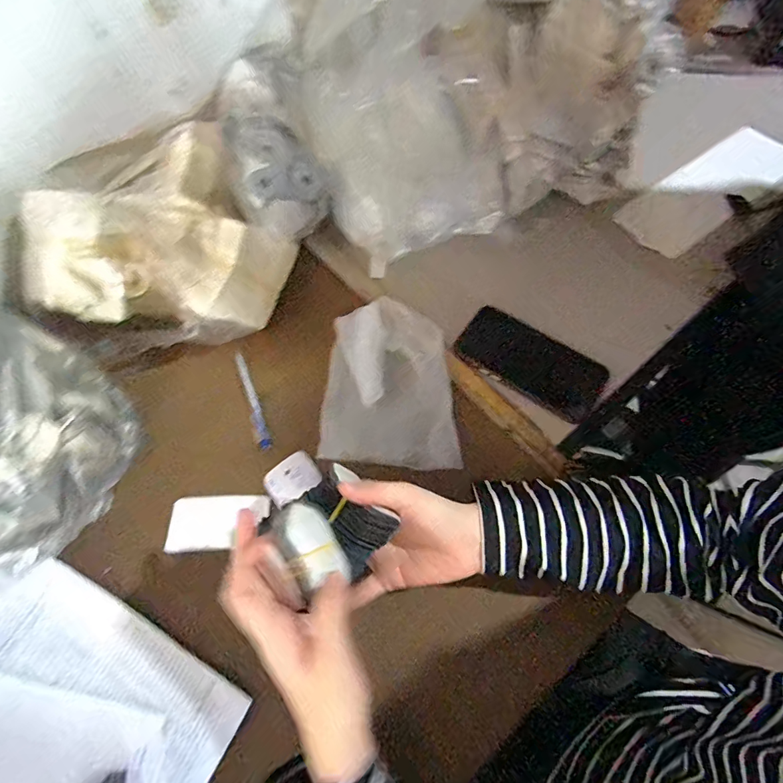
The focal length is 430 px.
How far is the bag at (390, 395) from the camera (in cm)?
48.4
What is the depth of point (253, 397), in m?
0.503
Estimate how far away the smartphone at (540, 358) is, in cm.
48.8
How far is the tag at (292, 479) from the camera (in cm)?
46.0
